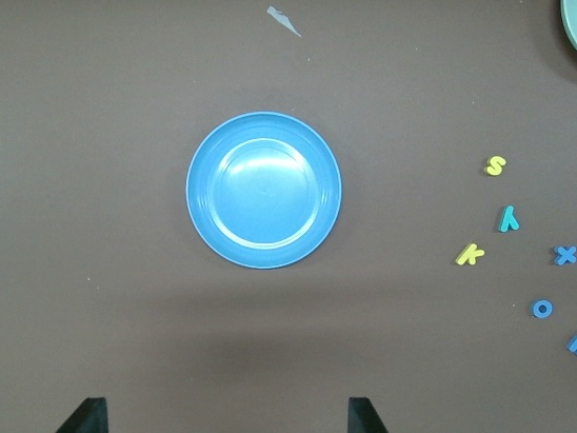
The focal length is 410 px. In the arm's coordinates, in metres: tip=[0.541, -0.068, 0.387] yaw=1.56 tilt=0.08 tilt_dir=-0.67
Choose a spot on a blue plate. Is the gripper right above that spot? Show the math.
Blue plate: at (264, 176)
Going straight down, the gripper lands at: (261, 255)
Error right in the picture ≈ 0.006 m
Error up in the picture ≈ 0.102 m
Picture right, in the arm's axes = (cos(yaw), sin(yaw)) = (cos(1.56), sin(1.56)) = (0.011, 1.000)
Picture up, in the arm's axes = (-sin(yaw), cos(yaw)) = (-1.000, 0.011)
Move = error right × picture right + error up × picture up = 0.006 × (0.011, 1.000) + 0.102 × (-1.000, 0.011) = (-0.102, 0.007) m
Goal = tip + move = (0.541, -0.068) + (-0.102, 0.007) = (0.439, -0.061) m
Length of the move = √((-0.102)² + 0.007²) = 0.102 m
Lined up (within 0.02 m)? 0.102 ≥ 0.02, so no
